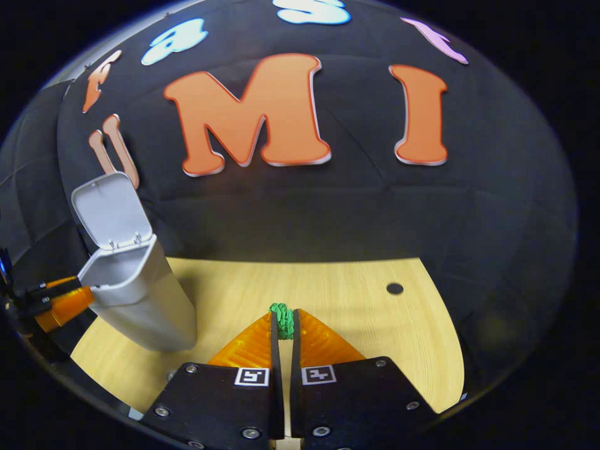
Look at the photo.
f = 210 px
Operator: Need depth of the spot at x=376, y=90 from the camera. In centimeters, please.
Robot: About 28.1 centimeters from the camera.
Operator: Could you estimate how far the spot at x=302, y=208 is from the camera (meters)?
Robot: Roughly 0.455 meters.
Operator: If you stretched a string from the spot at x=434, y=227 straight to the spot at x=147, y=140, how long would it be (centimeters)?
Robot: I get 78.2 centimeters.
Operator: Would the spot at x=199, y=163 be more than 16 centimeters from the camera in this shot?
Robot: yes
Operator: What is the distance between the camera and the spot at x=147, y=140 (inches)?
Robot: The spot at x=147, y=140 sits about 13.3 inches away.
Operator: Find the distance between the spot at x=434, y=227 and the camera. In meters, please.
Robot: About 0.470 meters from the camera.
